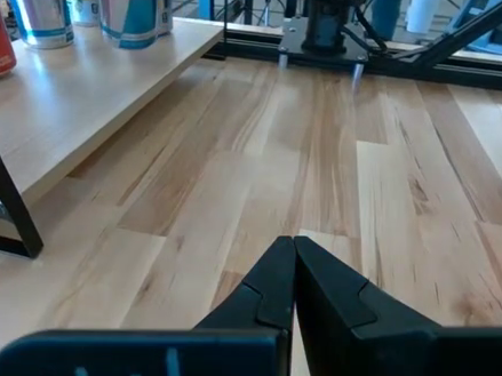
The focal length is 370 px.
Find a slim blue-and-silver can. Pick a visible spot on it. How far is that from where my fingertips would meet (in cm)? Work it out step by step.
Where the fingertips would meet: at (295, 254), depth ≈ 11.0 cm
Slim blue-and-silver can: at (36, 1), depth ≈ 37.2 cm
Ahead = object depth - fingertip depth = 37.2 - 11.0 = 26.2 cm
Right of the fingertips ≈ -23.8 cm
Down from the fingertips ≈ -21.0 cm
Distance = √(ahead² + right² + down²) = √(26.2² + (-23.8)² + (-21.0)²) = 41.2 cm
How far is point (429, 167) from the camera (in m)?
0.35
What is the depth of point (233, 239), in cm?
25.7
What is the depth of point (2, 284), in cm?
21.5
